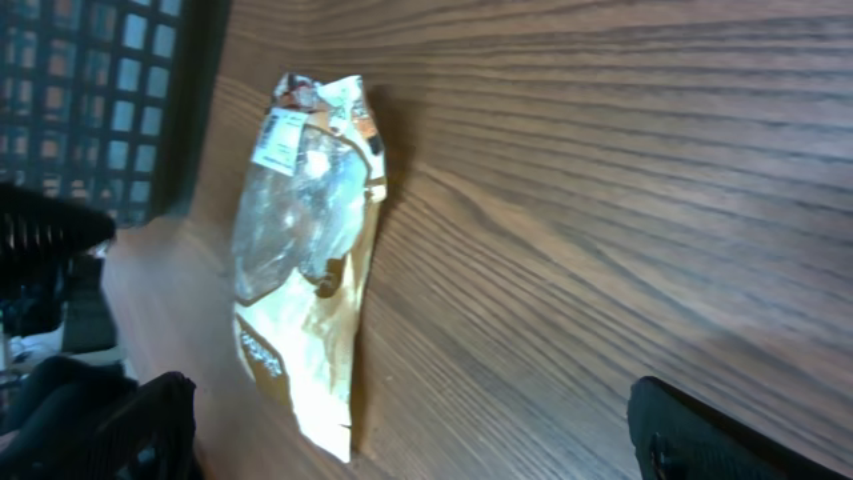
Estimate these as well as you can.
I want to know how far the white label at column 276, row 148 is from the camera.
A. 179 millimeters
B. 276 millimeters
B

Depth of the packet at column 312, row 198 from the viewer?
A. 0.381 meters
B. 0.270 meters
B

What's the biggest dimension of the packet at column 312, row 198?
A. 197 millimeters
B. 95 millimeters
A

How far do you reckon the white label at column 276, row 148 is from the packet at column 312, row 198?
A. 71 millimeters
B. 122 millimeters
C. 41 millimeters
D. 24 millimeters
C

